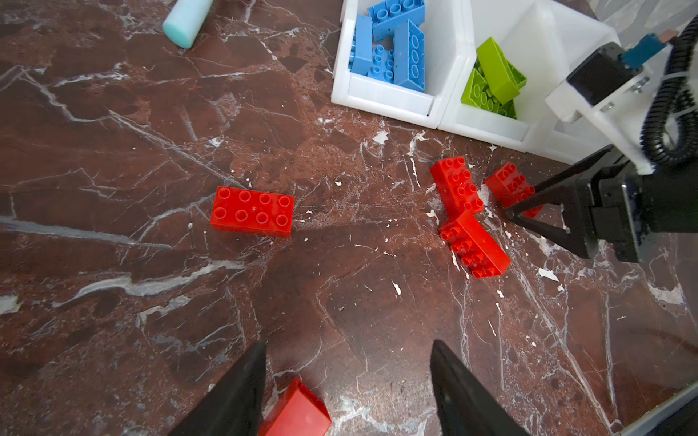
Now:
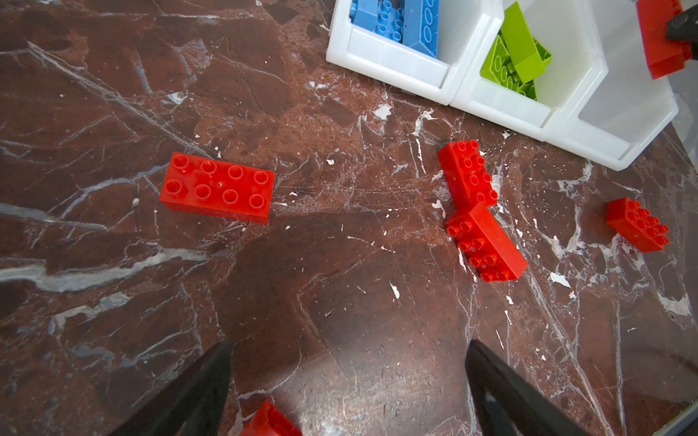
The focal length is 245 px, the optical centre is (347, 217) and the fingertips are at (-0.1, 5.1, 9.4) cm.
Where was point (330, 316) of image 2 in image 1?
[343, 310]
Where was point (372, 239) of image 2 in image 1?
[375, 246]
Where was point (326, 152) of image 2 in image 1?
[334, 176]
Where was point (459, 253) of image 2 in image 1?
[452, 255]
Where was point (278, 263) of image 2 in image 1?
[300, 269]
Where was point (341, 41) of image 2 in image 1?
[342, 86]
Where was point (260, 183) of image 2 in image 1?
[283, 206]
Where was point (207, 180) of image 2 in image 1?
[244, 206]
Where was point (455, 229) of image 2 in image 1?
[447, 234]
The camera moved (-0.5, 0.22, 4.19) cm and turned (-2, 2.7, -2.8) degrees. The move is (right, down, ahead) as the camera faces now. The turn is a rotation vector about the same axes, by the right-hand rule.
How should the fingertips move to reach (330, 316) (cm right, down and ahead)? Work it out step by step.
Same point in image 1: (343, 310)
Lens distortion: small
With the camera's turn undone = (343, 310) rotated by (2, -2.7, 2.8) degrees = (327, 300)
Disparity in y = 300 − 316 = -16 px
Pixels from centre = 300 − 217 = 83 px
Depth = (focal length × move down − pixels from centre × move ahead) / disparity = (245 × 0.22 − 83 × 4.19) / (-16) = (53.9 − 347.77) / (-16) = -293.87 / (-16) = 18.4 cm
Right of the camera ≈ -1.3 cm
Down from the camera ≈ 7.0 cm
Offset = (right, down, depth) − fingertips = (-1.3, 7.0, 18.4) − (-0.1, 5.1, 9.4) = (-1.2, 1.9, 9.0) cm
If I closed now, would that point be between the fingertips? no
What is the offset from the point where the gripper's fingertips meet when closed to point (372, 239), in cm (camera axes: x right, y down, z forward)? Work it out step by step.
Same point in image 1: (375, 246)
Lens distortion: small, but non-square pixels can throw off triangulation
Depth by eye ≈ 20.2 cm
Right of the camera = (x − centre x) × depth / focal length = (372 − 347) × 20.2 / 245 = 2.1 cm
Down from the camera = (y − centre y) × depth / focal length = (239 − 217) × 20.2 / 245 = 1.8 cm
Offset = (right, down, depth) − fingertips = (2.1, 1.8, 20.2) − (-0.1, 5.1, 9.4) = (2.2, -3.3, 10.8) cm
If I closed now, would that point be between the fingertips? no
